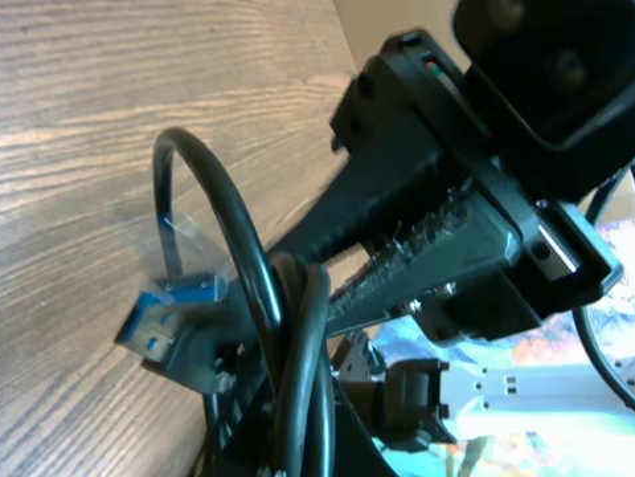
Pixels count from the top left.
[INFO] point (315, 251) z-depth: 116mm
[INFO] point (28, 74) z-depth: 310mm
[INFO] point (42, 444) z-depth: 270mm
